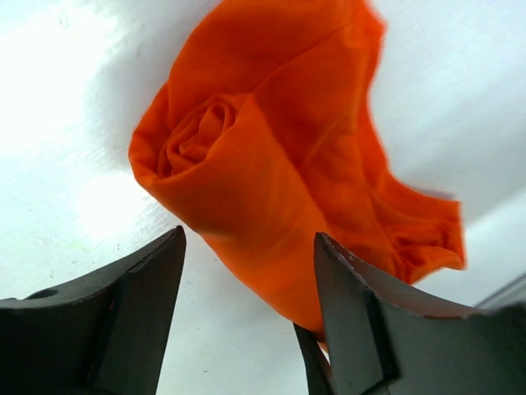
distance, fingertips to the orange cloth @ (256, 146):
42 mm.
